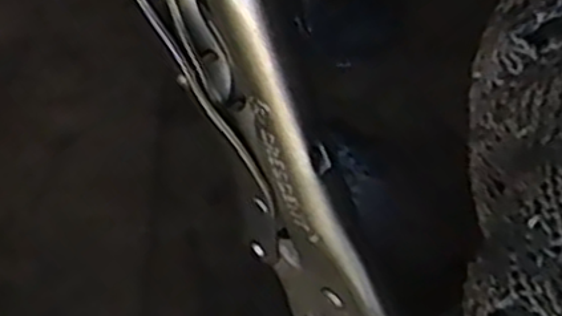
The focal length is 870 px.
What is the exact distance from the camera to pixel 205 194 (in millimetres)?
1452

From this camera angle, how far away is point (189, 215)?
1.434 m

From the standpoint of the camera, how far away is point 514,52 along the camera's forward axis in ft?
0.554

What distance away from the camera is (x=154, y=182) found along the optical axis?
57.76 inches

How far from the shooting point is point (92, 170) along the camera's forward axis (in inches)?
57.83

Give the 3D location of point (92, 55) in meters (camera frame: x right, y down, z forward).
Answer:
(-0.360, -0.195, 1.611)

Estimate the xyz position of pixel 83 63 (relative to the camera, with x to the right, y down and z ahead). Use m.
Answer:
(-0.375, -0.178, 1.599)

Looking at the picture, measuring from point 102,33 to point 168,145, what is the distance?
300 millimetres

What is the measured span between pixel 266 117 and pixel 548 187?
3.35 inches

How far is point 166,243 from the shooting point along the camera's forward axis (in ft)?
4.596

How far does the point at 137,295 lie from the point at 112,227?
13.1cm

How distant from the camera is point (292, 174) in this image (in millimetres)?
231

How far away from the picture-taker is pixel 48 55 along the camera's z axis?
5.235 feet

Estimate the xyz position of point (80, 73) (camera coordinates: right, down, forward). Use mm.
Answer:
(-376, -156, 1584)

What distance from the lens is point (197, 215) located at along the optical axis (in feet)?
4.703
